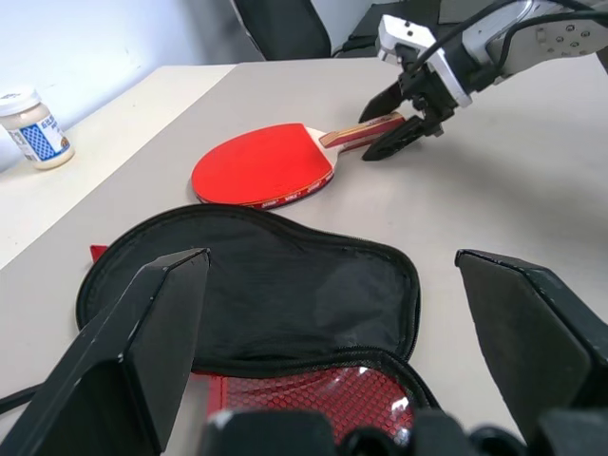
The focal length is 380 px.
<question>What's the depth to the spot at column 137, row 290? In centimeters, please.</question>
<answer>Approximately 7 cm.</answer>
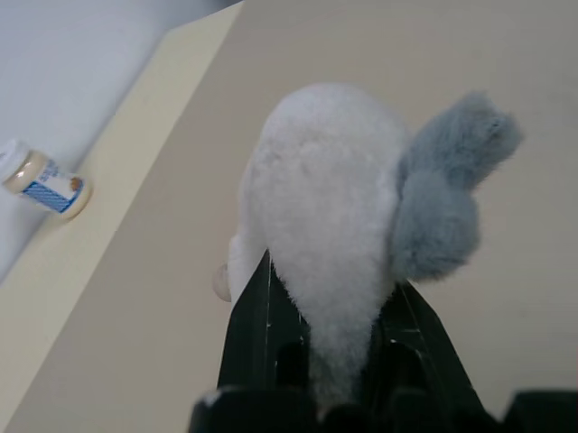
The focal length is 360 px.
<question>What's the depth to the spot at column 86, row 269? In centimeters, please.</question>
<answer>Approximately 39 cm.</answer>
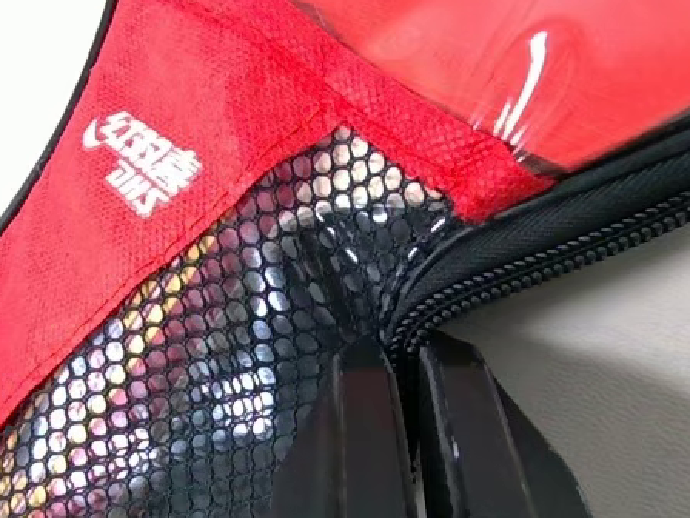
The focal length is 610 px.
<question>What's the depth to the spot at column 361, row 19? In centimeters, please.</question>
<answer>Approximately 12 cm.</answer>
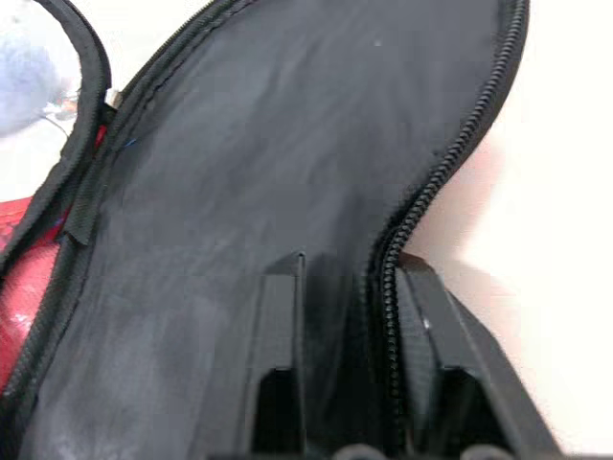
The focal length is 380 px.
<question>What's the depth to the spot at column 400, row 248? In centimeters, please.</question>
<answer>Approximately 8 cm.</answer>
